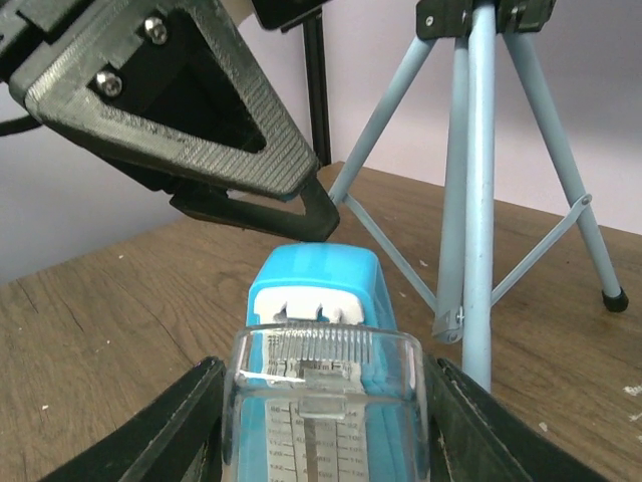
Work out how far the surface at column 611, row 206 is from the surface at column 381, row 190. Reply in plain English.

The distance is about 339 mm.

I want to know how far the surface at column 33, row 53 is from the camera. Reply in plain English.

It's about 115 mm away.

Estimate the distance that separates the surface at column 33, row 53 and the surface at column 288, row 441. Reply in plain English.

Looks like 130 mm.

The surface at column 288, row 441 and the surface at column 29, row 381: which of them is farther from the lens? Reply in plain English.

I'd go with the surface at column 29, row 381.

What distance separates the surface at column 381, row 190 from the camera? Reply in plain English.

Depth: 706 mm.

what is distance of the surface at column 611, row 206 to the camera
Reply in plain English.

Maybe 518 mm.

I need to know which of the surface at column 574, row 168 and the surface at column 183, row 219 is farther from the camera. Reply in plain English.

It's the surface at column 183, row 219.

